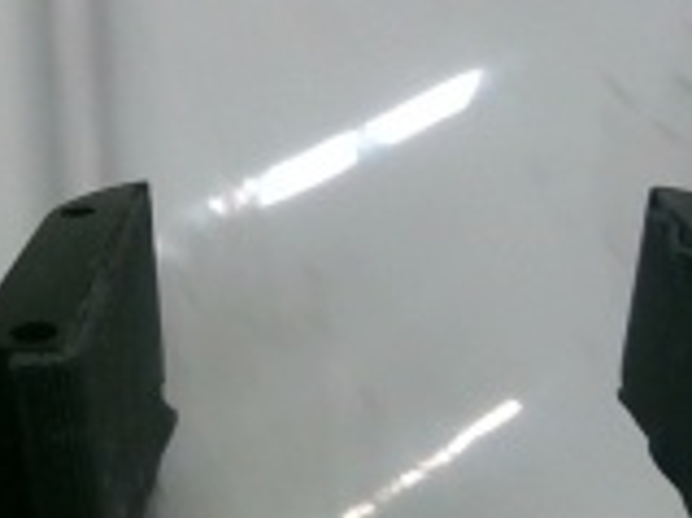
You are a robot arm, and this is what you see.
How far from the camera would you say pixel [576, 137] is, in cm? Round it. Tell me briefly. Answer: Along the camera's viewing axis, pixel [576, 137] is 21 cm out.
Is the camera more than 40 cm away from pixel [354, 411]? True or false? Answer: False
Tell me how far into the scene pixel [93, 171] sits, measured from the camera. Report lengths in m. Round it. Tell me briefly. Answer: Looking through the camera, pixel [93, 171] is about 0.17 m away.
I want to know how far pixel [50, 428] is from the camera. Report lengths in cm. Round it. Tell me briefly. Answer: Measured from the camera, pixel [50, 428] is 8 cm away.
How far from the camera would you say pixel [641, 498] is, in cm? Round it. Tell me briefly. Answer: Pixel [641, 498] lies at roughly 20 cm from the camera.
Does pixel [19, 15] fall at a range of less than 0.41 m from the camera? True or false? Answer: True
